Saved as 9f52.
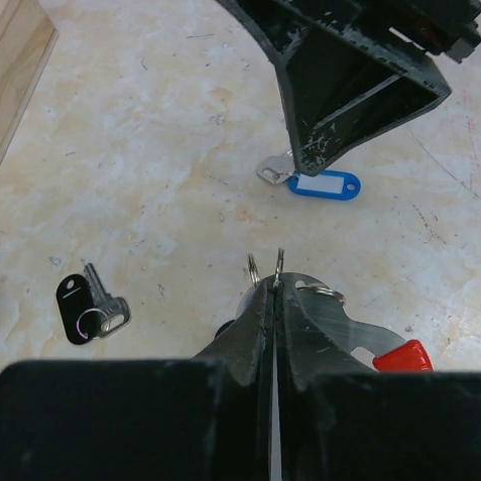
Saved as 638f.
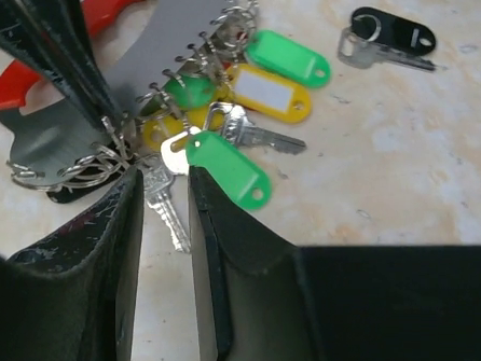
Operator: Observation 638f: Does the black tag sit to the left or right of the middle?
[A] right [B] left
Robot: A
